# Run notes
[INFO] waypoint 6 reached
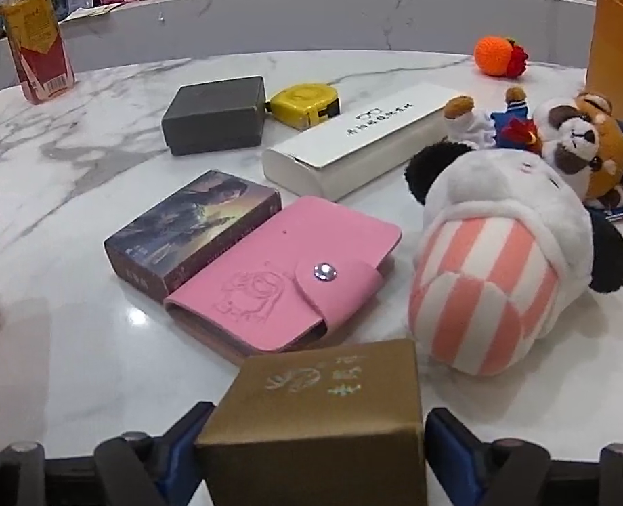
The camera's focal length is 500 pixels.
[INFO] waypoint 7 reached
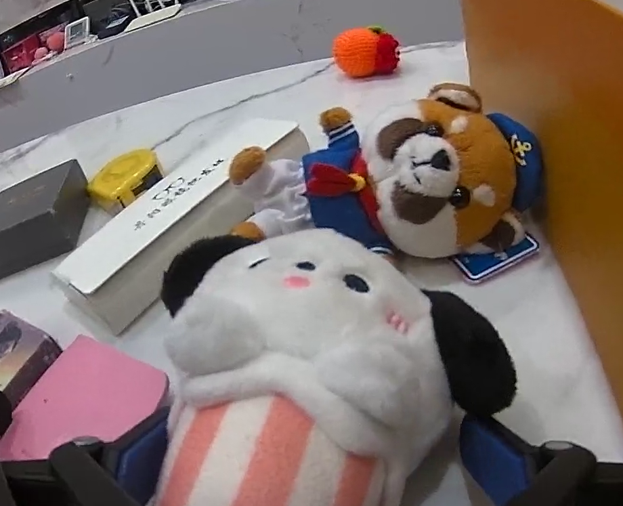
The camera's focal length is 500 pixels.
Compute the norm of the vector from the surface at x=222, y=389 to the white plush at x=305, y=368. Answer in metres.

0.018

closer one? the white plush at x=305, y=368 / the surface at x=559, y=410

white plush at x=305, y=368

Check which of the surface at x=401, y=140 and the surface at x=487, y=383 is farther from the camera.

surface at x=401, y=140

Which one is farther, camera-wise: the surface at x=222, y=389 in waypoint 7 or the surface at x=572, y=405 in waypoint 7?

surface at x=572, y=405 in waypoint 7

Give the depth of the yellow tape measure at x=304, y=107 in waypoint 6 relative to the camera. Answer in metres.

0.386

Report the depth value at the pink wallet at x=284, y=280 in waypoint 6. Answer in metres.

0.230

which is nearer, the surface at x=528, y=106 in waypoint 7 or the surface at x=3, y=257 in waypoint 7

surface at x=528, y=106 in waypoint 7

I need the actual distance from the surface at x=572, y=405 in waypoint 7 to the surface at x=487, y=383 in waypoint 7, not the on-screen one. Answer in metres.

0.066

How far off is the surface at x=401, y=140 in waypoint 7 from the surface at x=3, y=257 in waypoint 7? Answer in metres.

0.262

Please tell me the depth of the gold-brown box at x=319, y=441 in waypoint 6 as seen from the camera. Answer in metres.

0.101

